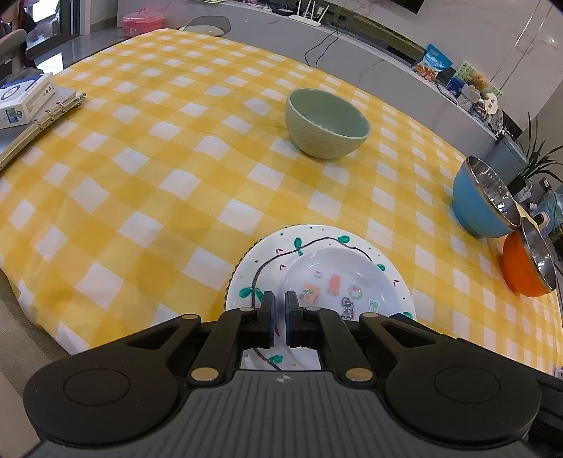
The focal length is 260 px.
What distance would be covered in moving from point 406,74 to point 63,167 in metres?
1.638

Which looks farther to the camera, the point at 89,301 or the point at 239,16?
the point at 239,16

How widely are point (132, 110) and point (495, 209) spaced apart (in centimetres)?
44.8

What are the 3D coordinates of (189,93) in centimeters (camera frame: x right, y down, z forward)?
(-12.0, -18.3, 29.0)

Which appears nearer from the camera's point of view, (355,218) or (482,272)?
(355,218)

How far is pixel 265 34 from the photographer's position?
50.37 inches

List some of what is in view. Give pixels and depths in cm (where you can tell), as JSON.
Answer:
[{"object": "orange bowl", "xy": [524, 271]}, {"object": "ring binder", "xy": [39, 130]}, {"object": "small white plate", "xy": [338, 278], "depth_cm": 18.2}, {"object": "larger white plate", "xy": [267, 261], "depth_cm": 17.5}, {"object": "pale green bowl", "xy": [327, 123]}, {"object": "yellow-and-white checked cloth", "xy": [158, 183], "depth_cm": 20.4}]

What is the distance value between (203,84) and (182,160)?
6.59 inches

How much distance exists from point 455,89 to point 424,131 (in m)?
1.439

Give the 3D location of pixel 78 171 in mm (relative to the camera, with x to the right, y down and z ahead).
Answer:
(-189, -59, 185)

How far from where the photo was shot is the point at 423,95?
1.251 m

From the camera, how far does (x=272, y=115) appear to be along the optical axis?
0.305m

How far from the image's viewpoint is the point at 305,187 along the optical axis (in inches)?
9.82

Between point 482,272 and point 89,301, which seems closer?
point 89,301

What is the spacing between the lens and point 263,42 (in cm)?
132.7

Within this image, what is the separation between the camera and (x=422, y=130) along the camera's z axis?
44.1 cm

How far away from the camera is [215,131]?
0.259m

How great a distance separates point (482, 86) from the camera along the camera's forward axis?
44.59 inches
